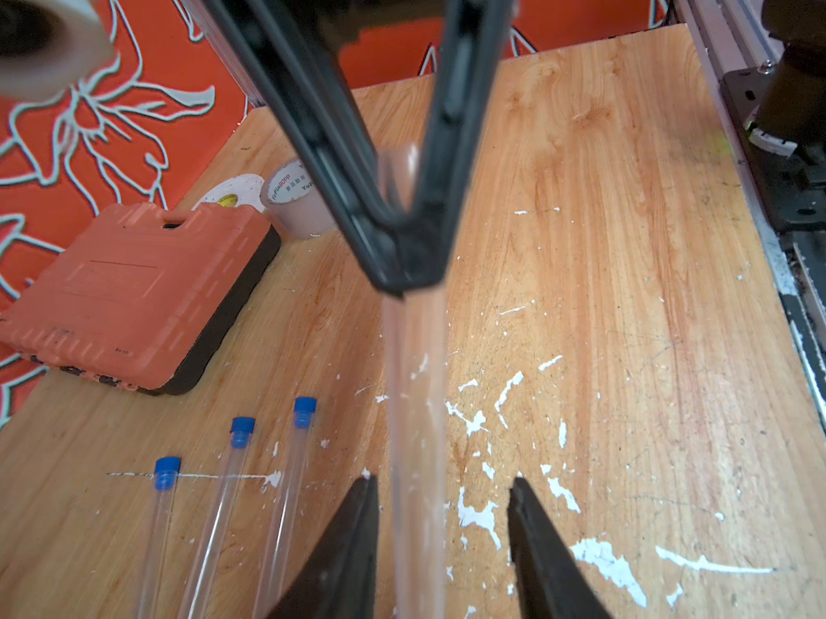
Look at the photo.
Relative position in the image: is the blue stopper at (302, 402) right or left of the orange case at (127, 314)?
right

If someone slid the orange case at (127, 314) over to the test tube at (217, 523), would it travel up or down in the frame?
down

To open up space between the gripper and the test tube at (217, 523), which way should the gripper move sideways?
right

